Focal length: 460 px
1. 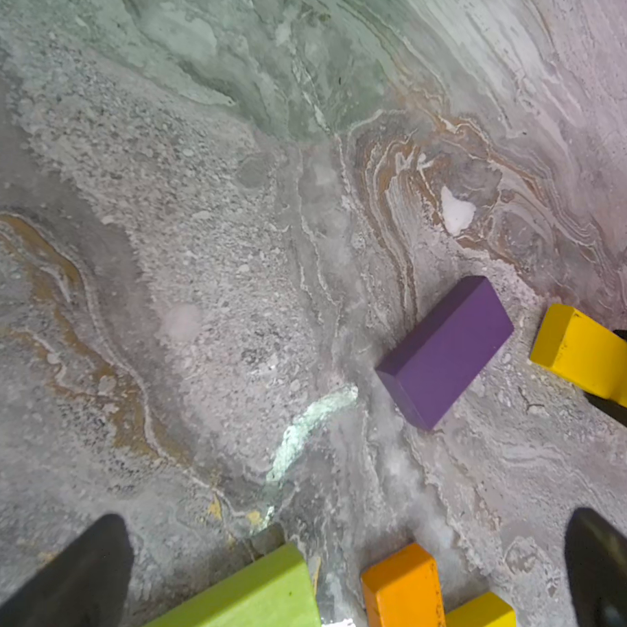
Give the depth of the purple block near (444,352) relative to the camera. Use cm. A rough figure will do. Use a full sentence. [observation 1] Along the camera's viewing axis, the purple block near (444,352) is 19 centimetres out.
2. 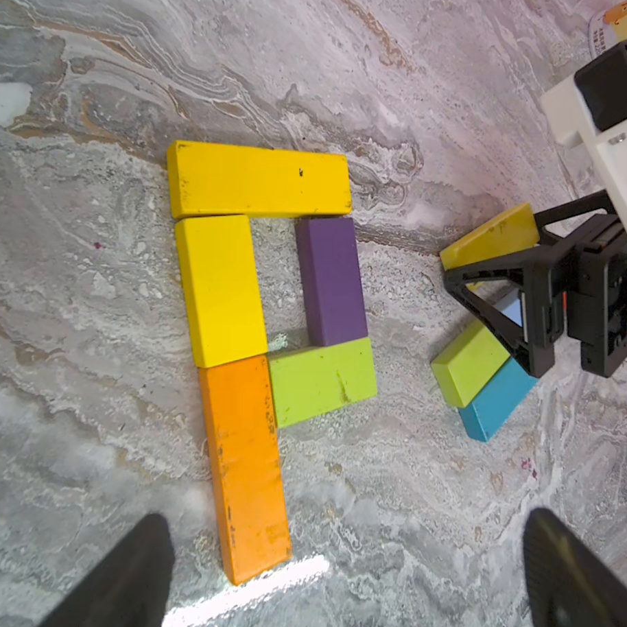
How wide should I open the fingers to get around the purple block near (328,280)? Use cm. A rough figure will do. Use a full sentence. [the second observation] The purple block near (328,280) is roughly 3 centimetres across.
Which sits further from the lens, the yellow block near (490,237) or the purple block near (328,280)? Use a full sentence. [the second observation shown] Between the purple block near (328,280) and the yellow block near (490,237), the one lying at greater depth is the yellow block.
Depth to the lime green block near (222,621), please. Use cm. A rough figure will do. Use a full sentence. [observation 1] Measured from the camera, the lime green block near (222,621) is 14 centimetres away.
